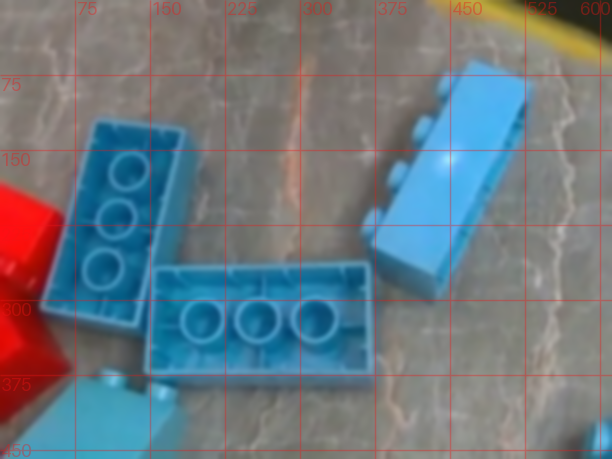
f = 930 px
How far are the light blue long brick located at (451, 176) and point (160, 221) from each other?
~8.5 centimetres
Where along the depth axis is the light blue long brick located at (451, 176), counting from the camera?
Somewhere near 25.8 centimetres.
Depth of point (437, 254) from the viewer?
It's about 25.3 centimetres away.
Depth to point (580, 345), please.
Estimated at 27.1 centimetres.
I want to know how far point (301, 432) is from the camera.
I'd estimate 27.4 centimetres.
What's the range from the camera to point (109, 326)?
About 27.3 centimetres.
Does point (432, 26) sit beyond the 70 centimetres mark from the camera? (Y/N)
N
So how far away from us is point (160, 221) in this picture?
Its depth is about 27.4 centimetres.
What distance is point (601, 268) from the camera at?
I'd estimate 27.7 centimetres.
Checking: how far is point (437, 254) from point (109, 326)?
Best guess: 9.8 centimetres.
